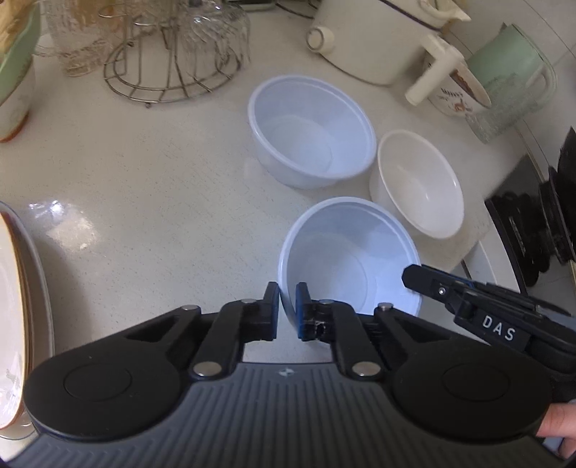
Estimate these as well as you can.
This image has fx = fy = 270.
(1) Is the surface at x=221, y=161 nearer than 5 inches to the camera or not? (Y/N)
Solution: N
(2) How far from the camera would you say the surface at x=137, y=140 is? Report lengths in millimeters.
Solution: 212 millimeters
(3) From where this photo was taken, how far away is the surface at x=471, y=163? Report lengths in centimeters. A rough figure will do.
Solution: 37 centimeters
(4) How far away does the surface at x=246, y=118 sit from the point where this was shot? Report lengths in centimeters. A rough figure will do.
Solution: 26 centimeters
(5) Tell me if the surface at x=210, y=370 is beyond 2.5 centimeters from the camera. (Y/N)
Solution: Y
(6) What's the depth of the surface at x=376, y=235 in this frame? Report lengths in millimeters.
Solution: 205 millimeters
